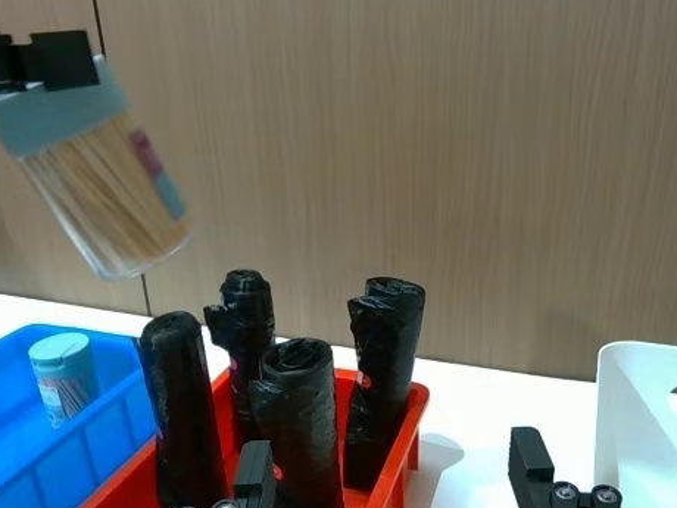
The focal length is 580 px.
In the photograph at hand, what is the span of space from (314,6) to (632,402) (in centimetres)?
45.7

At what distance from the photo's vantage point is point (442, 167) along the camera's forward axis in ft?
1.871

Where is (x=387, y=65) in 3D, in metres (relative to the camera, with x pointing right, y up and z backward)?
(0.048, 0.181, -0.559)

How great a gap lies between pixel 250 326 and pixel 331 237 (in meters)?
0.210

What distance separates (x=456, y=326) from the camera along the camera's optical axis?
623mm

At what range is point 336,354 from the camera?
26.42 inches

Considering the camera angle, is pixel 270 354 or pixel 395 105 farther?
pixel 395 105

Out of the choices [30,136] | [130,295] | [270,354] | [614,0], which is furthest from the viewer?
[130,295]

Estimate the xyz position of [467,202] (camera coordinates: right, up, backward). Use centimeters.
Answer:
(12.9, 5.1, -57.3)

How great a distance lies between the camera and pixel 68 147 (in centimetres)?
22.1

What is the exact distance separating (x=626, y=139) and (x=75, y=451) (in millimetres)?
520

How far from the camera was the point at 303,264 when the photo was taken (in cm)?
66.7

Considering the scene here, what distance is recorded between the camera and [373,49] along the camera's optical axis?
56.0cm

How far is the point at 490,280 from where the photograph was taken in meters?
0.591

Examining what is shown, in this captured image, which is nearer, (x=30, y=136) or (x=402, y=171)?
(x=30, y=136)

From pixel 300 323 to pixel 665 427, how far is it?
0.404m

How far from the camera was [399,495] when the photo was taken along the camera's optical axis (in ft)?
1.397

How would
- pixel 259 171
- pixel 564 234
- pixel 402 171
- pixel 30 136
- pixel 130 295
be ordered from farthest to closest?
1. pixel 130 295
2. pixel 259 171
3. pixel 402 171
4. pixel 564 234
5. pixel 30 136

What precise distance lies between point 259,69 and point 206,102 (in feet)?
0.249

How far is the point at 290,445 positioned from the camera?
1.105 ft

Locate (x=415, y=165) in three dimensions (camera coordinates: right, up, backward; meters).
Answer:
(0.078, 0.088, -0.580)

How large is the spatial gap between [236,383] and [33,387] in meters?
0.254

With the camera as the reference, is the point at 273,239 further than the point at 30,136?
Yes
